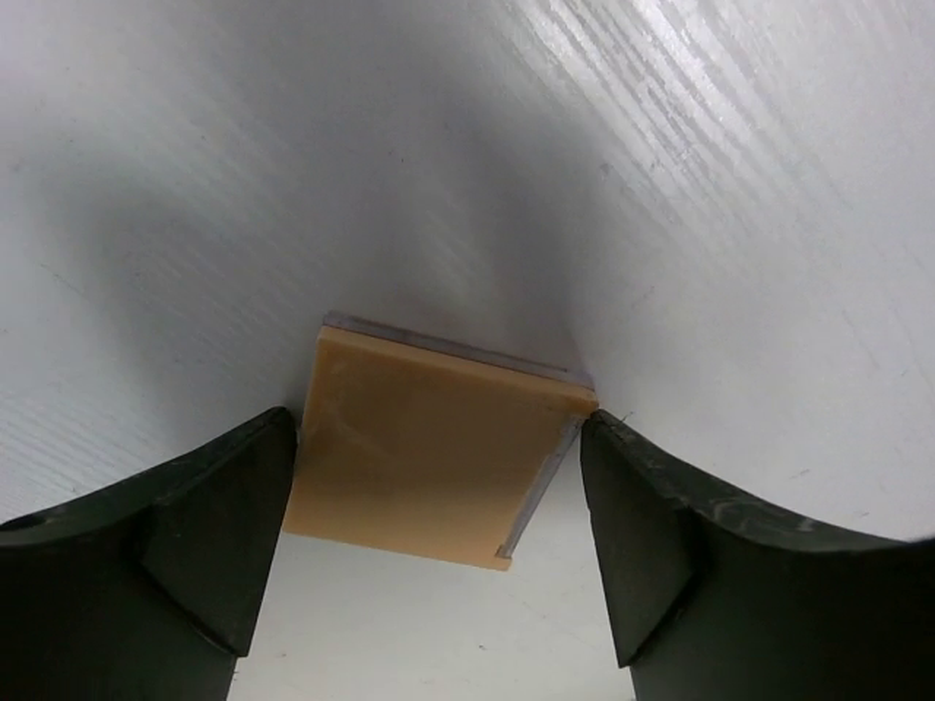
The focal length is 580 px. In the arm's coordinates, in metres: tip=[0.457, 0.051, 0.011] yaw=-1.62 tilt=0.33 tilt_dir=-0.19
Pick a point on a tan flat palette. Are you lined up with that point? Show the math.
Tan flat palette: at (431, 447)
Where the gripper would land: (435, 420)
Error right in the image ≈ -0.001 m
Error up in the image ≈ 0.000 m
Image right, in the arm's axes = (cos(yaw), sin(yaw)) = (cos(-1.62), sin(-1.62)) = (-0.049, -0.999)
Image up, in the arm's axes = (-sin(yaw), cos(yaw)) = (0.999, -0.049)
Move = error right × image right + error up × image up = -0.001 × (-0.049, -0.999) + 0.000 × (0.999, -0.049) = (0.000, 0.001) m
Goal = tip + move = (0.457, 0.051) + (0.000, 0.001) = (0.457, 0.052) m
Distance to move = √(0.000² + 0.001²) = 0.001 m
Lined up (within 0.02 m)? 0.001 < 0.02, so yes
